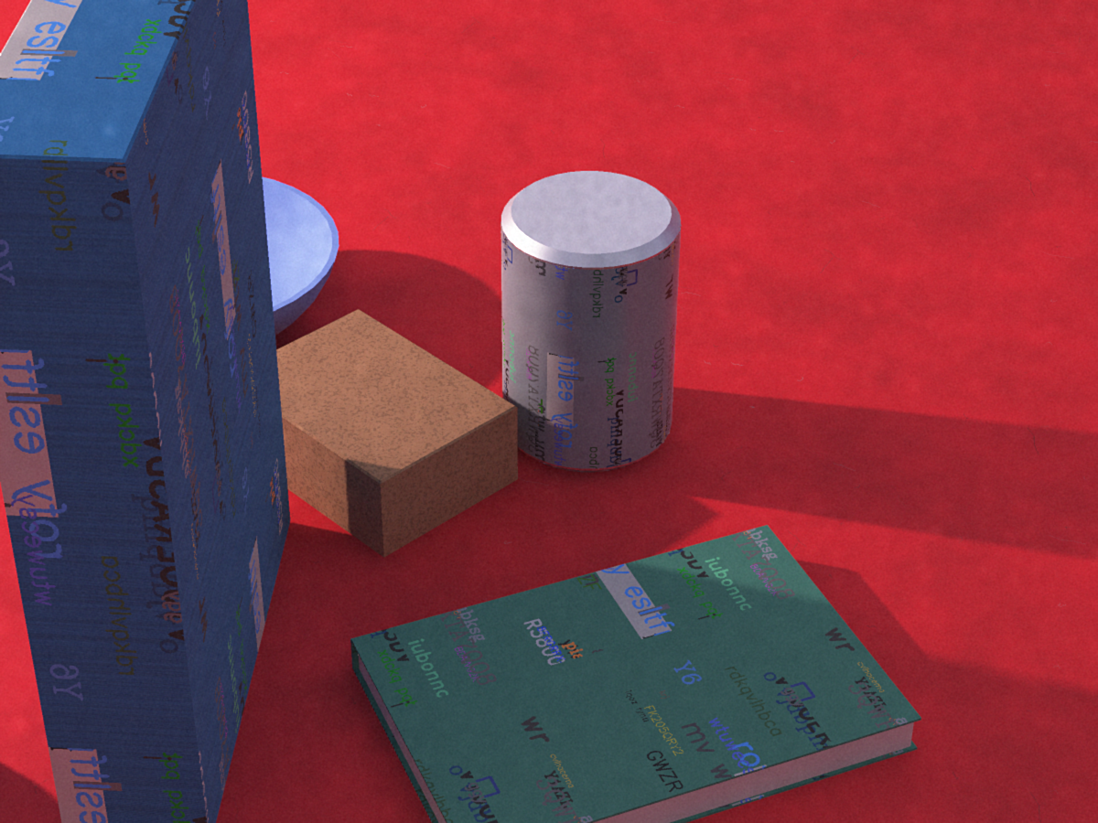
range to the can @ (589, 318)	886 millimetres.
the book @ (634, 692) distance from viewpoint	805 millimetres.
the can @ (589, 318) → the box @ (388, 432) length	94 millimetres.
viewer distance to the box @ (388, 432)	894 millimetres.
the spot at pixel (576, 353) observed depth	897 millimetres.
